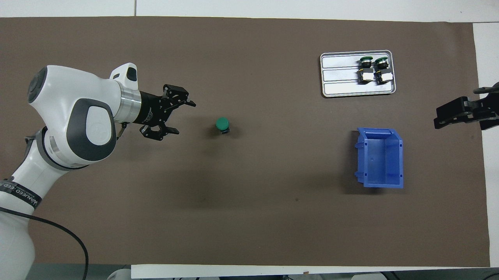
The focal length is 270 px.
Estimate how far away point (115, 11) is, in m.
0.887
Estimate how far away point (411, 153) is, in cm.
84.8
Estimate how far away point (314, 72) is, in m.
0.878
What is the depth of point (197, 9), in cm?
89.1
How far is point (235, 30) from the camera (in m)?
0.883
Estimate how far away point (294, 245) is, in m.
0.821
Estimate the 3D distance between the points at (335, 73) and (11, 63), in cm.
106.7
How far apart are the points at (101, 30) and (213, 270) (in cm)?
85.3
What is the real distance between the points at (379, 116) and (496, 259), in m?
0.558
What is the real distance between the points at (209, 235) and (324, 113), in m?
0.529
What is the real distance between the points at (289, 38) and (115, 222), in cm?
80.5
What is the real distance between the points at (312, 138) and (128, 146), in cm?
58.3
